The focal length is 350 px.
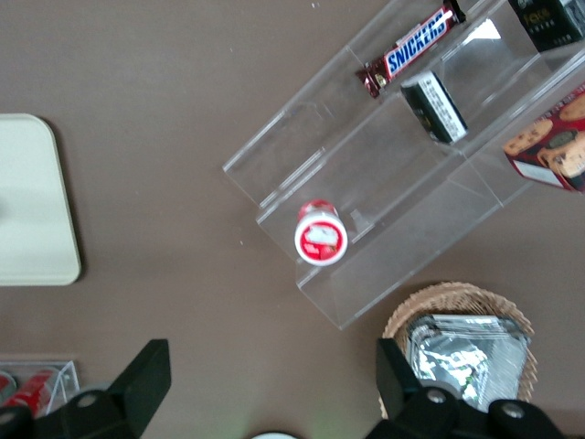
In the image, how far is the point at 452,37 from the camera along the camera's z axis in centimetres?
43.9

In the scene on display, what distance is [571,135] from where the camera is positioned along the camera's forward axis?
0.945ft

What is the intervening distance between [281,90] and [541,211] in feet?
1.401

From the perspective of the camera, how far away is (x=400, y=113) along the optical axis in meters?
0.489

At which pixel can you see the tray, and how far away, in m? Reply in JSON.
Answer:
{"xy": [32, 201], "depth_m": 0.538}

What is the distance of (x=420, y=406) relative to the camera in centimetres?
9.1

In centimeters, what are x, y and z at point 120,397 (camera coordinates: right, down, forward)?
(-5.3, 5.3, 10.4)

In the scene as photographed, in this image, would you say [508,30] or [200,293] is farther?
[200,293]

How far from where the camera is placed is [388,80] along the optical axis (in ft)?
1.446

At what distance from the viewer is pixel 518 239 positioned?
540 millimetres

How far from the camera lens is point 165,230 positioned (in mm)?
550

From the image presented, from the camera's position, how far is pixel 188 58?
18.87 inches

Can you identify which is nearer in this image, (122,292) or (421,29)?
(421,29)

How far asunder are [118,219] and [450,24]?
1.750ft

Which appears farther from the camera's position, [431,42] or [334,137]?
[334,137]

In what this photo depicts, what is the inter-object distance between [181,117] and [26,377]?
535 millimetres

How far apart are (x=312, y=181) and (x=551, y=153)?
0.297 meters

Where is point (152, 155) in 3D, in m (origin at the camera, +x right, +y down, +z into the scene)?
(-0.213, -0.095, 0.518)
